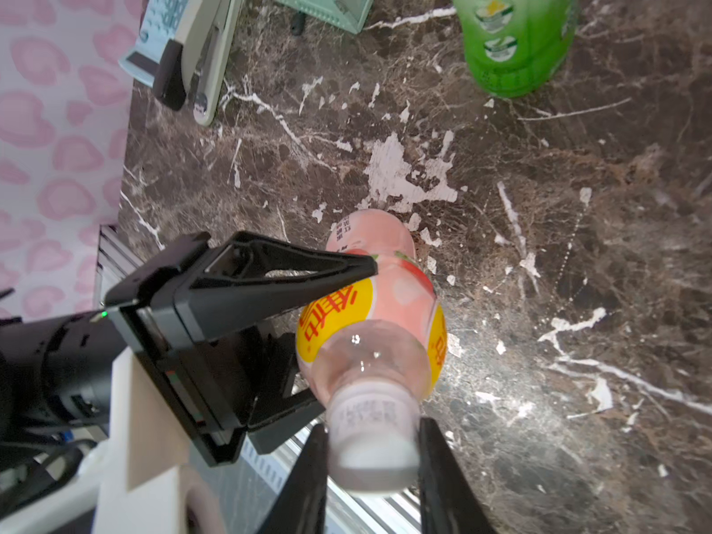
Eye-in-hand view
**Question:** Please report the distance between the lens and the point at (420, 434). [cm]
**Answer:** About 8.5 centimetres.

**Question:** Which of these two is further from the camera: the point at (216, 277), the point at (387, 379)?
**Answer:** The point at (216, 277).

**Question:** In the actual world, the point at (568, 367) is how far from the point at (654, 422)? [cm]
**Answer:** About 5.8 centimetres.

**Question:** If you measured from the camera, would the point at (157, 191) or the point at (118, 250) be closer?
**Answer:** The point at (157, 191).

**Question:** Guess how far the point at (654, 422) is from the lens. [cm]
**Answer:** About 19.3 centimetres.

